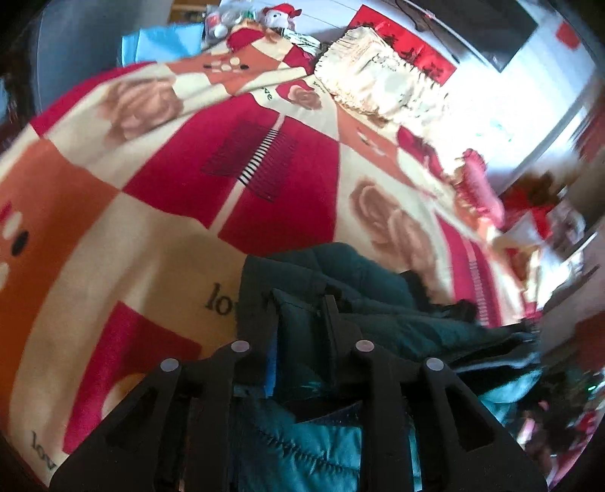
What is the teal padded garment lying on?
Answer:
A patterned bed cover
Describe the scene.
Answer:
A bed is covered with a red, cream and orange patchwork-style blanket printed with roses and lettering. A dark teal padded garment lies on it in front of the black gripper, and a cream ruffled pillow is farther back. Assorted items are piled around the bed, and a dark screen is near a pale wall.
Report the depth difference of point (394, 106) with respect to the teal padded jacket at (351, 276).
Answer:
48.9 cm.
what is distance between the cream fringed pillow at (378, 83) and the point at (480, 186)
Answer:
59.6 cm.
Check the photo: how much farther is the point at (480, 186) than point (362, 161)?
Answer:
30.8 cm.
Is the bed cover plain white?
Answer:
No, it has a red, cream and orange pattern.
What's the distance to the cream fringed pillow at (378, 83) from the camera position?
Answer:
66.2 cm.
